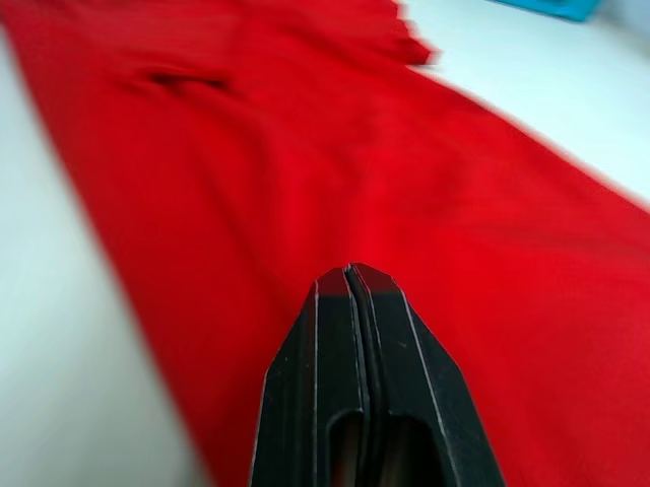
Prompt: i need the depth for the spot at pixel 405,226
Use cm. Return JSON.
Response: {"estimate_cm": 16.6}

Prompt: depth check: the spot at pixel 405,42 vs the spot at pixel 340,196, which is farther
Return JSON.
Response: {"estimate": "spot at pixel 405,42"}

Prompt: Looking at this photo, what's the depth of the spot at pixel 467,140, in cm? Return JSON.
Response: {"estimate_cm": 24.9}

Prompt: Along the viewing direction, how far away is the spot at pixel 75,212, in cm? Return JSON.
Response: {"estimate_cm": 16.5}

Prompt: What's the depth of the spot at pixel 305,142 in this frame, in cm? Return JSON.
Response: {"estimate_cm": 20.6}

